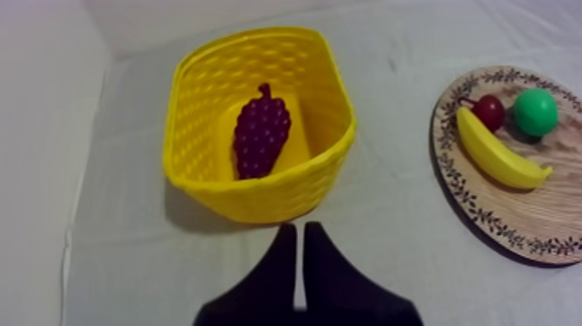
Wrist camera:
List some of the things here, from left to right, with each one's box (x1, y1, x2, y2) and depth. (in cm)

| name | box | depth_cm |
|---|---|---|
| yellow plastic basket | [163, 28, 356, 224] | 44.7 |
| purple grape bunch | [234, 83, 291, 179] | 40.1 |
| round wooden plate | [431, 66, 582, 264] | 31.5 |
| yellow banana | [456, 107, 553, 189] | 33.6 |
| red cherry | [459, 95, 505, 133] | 37.6 |
| green ball | [514, 88, 558, 137] | 34.9 |

